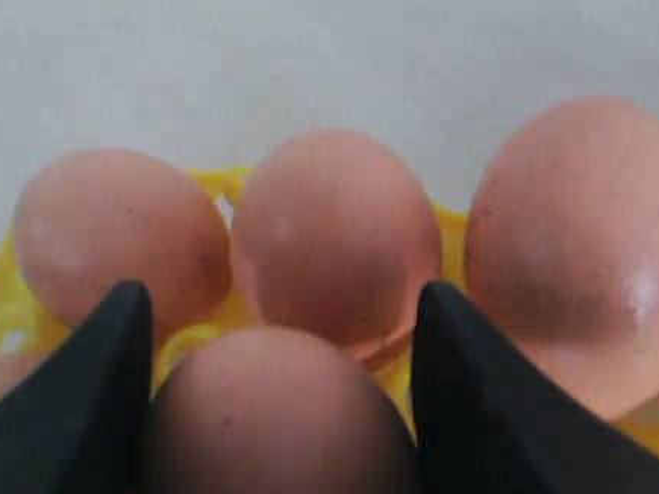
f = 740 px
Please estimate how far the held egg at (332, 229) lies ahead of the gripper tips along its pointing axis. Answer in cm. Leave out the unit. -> 1.8
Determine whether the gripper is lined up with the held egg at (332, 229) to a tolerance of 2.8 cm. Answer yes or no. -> Yes.
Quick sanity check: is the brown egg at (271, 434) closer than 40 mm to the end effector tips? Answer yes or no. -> Yes.
